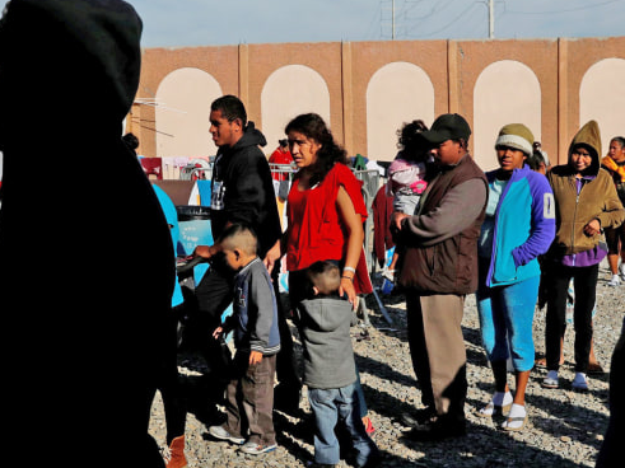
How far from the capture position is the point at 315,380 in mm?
4589

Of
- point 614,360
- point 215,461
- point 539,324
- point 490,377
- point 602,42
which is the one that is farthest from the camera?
point 602,42

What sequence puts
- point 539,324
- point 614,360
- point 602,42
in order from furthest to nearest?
point 602,42, point 539,324, point 614,360

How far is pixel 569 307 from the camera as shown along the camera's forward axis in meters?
9.56

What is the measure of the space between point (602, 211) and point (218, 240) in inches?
122

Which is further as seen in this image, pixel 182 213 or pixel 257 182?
pixel 182 213

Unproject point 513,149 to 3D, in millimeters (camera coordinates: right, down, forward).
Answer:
(1382, -583, 5445)

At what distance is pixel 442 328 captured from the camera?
17.0 feet

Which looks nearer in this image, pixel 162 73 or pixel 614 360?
pixel 614 360

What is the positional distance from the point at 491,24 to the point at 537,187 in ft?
156

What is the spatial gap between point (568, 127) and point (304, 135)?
28139 mm

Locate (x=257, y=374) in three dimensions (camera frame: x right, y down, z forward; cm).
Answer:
(-34, 86, 491)

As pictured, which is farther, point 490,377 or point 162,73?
point 162,73

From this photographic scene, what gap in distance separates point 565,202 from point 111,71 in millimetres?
5062

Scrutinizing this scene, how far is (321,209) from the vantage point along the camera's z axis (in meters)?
5.06

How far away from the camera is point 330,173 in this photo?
16.8 feet

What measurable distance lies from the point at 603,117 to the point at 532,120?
2.85m

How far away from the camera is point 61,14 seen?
1686 millimetres

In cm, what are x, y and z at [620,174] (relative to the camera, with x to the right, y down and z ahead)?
(427, -82, 1090)

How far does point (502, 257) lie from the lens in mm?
5320

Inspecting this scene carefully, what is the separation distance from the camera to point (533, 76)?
3108 centimetres

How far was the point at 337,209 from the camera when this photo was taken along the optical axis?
5047mm

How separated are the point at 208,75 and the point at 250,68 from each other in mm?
1761
